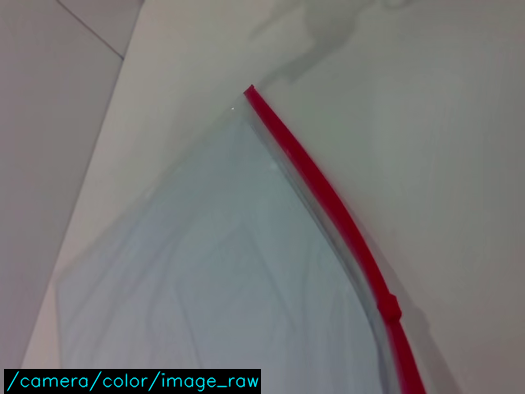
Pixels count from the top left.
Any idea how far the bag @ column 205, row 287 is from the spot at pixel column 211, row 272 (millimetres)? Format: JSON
{"estimate_mm": 10}
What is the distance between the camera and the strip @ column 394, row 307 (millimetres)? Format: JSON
{"estimate_mm": 236}
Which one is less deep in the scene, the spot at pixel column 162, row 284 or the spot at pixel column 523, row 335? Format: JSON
{"estimate": "spot at pixel column 523, row 335"}
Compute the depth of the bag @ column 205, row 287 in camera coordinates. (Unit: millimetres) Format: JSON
{"estimate_mm": 332}
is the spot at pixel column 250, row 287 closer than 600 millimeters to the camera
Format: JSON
{"estimate": true}
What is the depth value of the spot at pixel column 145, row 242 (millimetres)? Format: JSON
{"estimate_mm": 400}
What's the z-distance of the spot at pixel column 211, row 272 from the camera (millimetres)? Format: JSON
{"estimate_mm": 333}
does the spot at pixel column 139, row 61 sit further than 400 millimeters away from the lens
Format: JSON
{"estimate": true}
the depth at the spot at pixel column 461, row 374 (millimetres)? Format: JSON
{"estimate_mm": 206}
